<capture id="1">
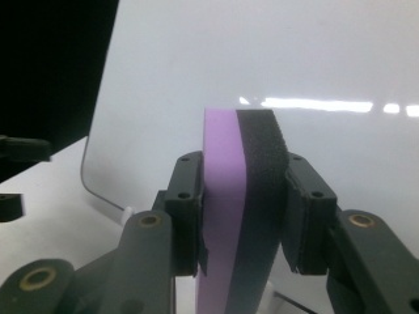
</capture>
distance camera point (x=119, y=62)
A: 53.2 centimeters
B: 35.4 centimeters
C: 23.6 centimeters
B: 35.4 centimeters
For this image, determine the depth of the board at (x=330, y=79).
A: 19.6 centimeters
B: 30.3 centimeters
A: 19.6 centimeters
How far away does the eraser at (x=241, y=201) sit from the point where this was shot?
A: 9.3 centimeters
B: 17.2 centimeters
A: 9.3 centimeters
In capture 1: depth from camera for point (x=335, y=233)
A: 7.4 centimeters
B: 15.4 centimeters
A: 7.4 centimeters
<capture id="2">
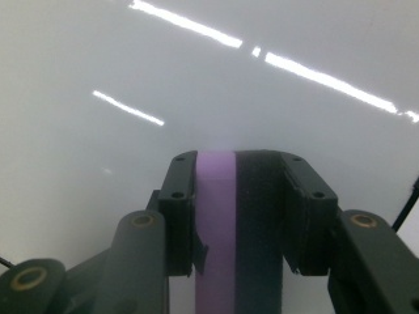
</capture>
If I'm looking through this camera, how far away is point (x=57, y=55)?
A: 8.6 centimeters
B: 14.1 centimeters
B: 14.1 centimeters
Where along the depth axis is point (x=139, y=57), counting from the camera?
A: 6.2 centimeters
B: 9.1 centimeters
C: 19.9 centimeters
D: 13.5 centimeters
D: 13.5 centimeters
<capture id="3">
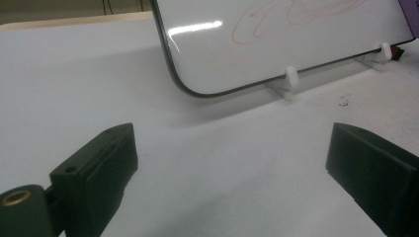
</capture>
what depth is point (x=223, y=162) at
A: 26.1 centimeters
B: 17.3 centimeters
B: 17.3 centimeters
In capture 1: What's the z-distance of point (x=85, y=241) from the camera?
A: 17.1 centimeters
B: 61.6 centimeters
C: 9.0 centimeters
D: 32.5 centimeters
D: 32.5 centimeters
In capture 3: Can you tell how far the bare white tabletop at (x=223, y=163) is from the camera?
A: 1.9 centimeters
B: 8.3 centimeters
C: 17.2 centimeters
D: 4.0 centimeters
C: 17.2 centimeters
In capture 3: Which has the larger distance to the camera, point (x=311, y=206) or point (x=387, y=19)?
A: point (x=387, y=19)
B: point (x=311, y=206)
A: point (x=387, y=19)
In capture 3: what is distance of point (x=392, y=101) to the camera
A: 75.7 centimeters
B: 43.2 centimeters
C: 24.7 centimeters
C: 24.7 centimeters
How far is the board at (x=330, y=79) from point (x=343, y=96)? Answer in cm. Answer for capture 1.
1.6 centimeters
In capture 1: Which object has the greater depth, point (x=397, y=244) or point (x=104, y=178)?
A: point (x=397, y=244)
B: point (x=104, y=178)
B: point (x=104, y=178)
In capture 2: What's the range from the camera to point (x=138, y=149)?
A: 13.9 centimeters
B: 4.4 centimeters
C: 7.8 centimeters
A: 13.9 centimeters
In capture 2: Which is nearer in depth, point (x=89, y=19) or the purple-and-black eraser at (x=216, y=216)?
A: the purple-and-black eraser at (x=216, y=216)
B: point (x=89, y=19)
A: the purple-and-black eraser at (x=216, y=216)
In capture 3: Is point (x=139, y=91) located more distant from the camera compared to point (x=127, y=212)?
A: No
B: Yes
B: Yes
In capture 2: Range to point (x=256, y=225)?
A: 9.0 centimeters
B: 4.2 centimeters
A: 9.0 centimeters
